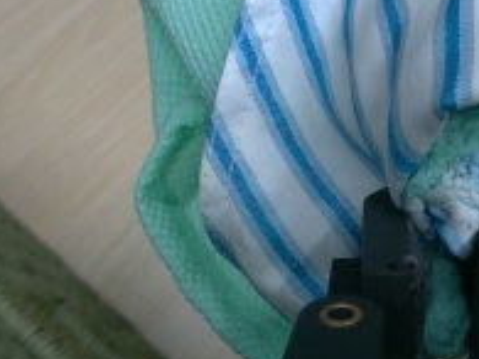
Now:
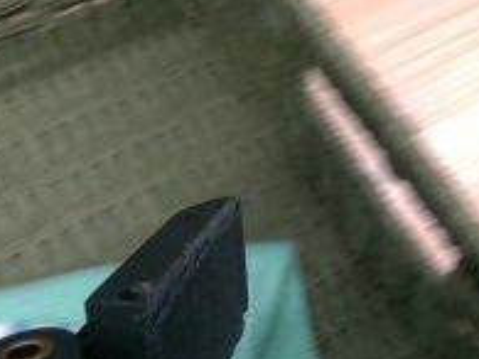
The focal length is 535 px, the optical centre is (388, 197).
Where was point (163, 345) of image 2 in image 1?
on the gripper
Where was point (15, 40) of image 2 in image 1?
out of view
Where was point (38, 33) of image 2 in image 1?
out of view
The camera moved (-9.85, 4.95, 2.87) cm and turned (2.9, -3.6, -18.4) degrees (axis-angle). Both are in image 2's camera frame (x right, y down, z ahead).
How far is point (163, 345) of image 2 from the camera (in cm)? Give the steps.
Same point in image 1: it moves with the camera, so can't triangulate
Estimated depth ≈ 6.8 cm
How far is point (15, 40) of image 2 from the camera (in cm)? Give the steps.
Same point in image 1: out of view, so can't triangulate
Estimated depth ≈ 26.6 cm
